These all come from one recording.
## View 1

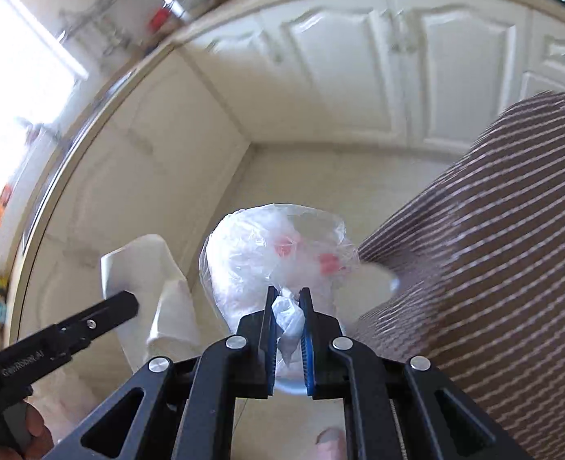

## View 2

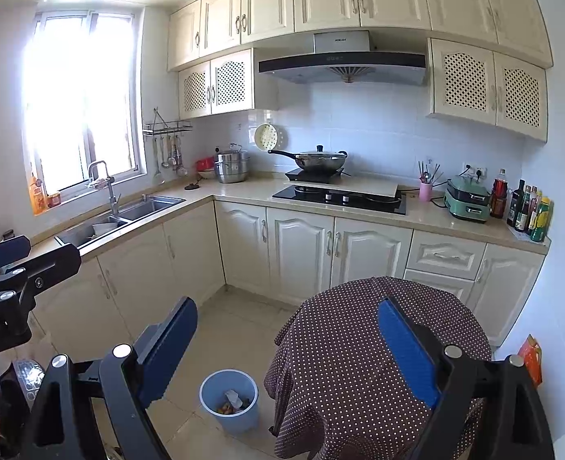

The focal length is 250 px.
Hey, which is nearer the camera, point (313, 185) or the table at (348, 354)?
The table at (348, 354)
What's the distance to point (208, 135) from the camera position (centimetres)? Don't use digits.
Two hundred nine centimetres
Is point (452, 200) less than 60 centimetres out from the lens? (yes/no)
No
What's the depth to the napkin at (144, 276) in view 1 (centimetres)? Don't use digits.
Fifteen centimetres
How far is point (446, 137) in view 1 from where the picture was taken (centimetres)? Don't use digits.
Seventy-four centimetres
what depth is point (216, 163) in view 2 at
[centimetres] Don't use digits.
One hundred seventy-nine centimetres
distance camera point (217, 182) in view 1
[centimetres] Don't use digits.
One hundred thirteen centimetres
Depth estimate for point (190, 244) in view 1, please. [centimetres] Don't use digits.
One hundred five centimetres
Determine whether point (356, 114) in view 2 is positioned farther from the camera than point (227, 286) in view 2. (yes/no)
No
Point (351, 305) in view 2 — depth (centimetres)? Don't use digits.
Sixty-nine centimetres
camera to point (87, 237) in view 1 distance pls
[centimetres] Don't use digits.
Sixty-four centimetres
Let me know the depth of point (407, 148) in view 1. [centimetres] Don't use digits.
Eighty-nine centimetres
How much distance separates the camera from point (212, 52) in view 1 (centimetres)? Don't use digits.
Seventy-six centimetres
